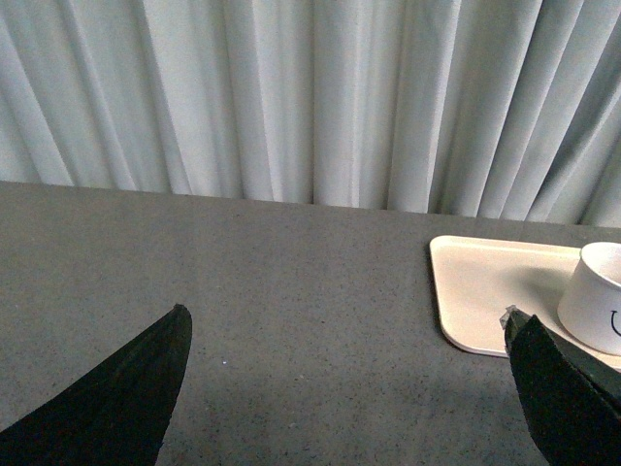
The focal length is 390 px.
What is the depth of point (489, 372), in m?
0.388
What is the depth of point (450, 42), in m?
0.525
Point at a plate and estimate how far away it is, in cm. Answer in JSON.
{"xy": [485, 292], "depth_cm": 49.3}
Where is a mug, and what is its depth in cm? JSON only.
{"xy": [599, 296], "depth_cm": 38.4}
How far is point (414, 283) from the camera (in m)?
0.511
